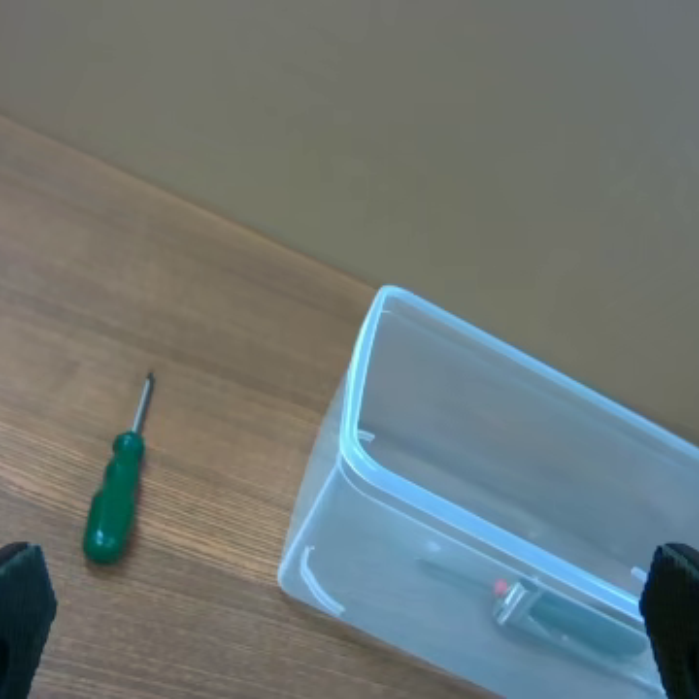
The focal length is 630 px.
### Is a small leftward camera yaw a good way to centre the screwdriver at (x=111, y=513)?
Yes

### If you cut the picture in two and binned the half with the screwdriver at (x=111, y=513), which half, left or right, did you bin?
Left

